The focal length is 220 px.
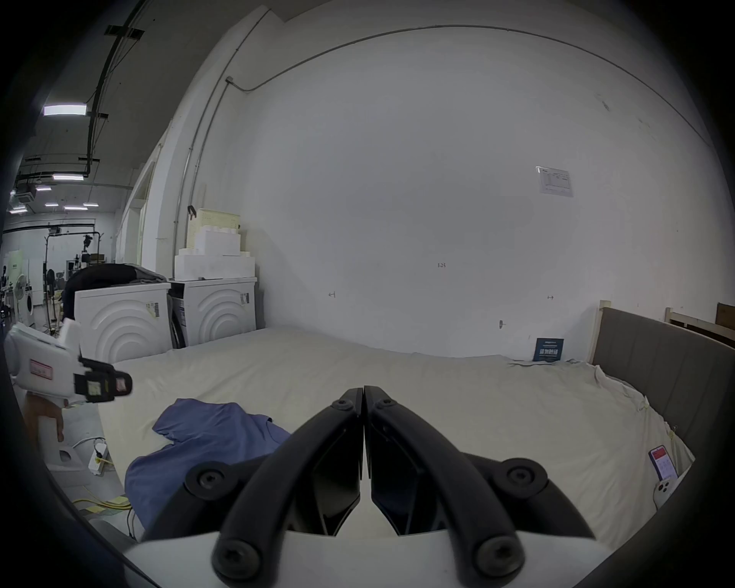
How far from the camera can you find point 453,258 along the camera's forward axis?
3.443ft

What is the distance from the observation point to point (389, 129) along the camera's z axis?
1.10m

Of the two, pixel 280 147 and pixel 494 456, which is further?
pixel 280 147

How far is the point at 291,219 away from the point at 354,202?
0.50 m

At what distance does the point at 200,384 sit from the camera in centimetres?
56.8

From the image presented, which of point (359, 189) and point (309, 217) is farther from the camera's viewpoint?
point (309, 217)

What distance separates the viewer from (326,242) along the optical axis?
52.06 inches

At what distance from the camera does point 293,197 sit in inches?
55.11

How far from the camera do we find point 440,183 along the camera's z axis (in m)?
1.03

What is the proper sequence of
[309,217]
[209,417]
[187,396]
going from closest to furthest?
[209,417]
[187,396]
[309,217]

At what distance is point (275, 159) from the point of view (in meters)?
1.45

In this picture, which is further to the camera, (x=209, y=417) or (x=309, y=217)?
(x=309, y=217)

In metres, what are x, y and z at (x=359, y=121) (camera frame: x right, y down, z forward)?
(-0.056, -1.162, 1.161)

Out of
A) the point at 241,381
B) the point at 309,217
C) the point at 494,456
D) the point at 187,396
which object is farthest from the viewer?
the point at 309,217

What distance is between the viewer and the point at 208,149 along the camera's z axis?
1480 mm

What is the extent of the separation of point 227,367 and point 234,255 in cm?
85.7

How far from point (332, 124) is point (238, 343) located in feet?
5.12

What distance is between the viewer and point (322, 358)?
0.95 meters

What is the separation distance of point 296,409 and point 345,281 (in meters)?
0.85

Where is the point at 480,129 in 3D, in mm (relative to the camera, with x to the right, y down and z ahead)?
(641, -942, 897)

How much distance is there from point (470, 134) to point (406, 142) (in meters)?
0.38

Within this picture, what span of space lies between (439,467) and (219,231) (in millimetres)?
1543

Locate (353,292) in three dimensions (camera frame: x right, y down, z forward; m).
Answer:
(-0.082, -0.012, 1.275)
